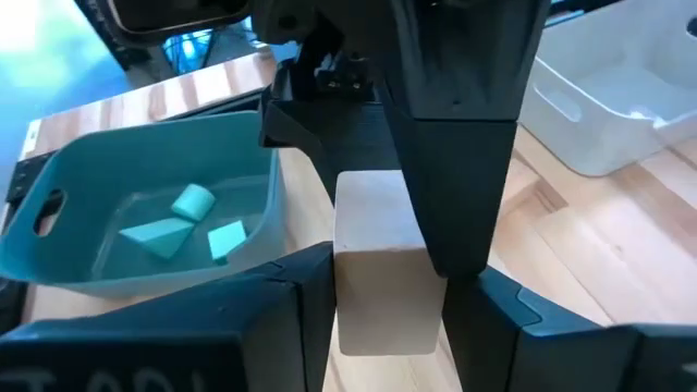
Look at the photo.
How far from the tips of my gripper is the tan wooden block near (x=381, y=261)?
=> 20 mm
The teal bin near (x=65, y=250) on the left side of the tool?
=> yes
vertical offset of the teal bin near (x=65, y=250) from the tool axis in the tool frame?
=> down: 96 mm
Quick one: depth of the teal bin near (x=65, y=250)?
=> 316 mm
